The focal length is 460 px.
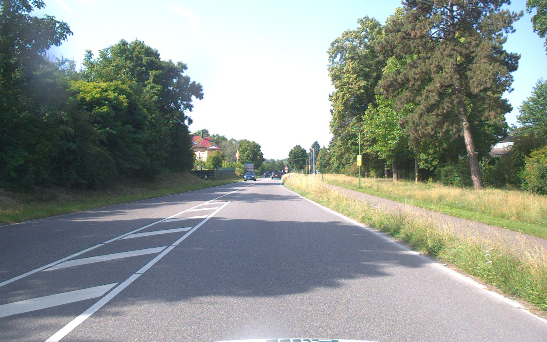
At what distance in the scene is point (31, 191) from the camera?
21.3 meters

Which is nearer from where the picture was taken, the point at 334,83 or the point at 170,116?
the point at 170,116

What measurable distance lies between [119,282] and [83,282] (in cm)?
47

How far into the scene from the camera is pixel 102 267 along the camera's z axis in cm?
734

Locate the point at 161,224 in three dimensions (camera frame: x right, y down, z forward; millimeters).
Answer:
(-3304, 1513, 12996)

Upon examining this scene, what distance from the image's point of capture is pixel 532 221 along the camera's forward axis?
44.9ft

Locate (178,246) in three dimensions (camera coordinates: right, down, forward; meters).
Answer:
(-2.03, 1.52, 9.35)

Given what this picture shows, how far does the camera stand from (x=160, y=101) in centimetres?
4732

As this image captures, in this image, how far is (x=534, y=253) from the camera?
5858 millimetres

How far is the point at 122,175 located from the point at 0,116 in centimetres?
1436

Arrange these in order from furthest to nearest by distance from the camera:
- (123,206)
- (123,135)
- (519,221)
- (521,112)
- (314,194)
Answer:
(521,112)
(123,135)
(314,194)
(123,206)
(519,221)

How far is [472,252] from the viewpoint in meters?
7.52

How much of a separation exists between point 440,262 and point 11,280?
6.77 metres

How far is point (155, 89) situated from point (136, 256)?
33.8 m

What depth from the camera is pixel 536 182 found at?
75.1ft

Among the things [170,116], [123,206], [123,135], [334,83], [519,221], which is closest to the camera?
[519,221]

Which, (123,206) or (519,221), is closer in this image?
(519,221)

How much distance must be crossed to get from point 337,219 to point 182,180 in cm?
3563

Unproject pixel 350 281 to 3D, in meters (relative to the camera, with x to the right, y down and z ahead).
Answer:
(1.04, 1.55, 6.60)

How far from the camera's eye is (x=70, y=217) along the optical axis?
15.9 metres

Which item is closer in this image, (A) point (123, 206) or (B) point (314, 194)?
(A) point (123, 206)

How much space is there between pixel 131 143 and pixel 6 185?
1122 centimetres

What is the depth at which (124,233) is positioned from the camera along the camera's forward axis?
1110 centimetres
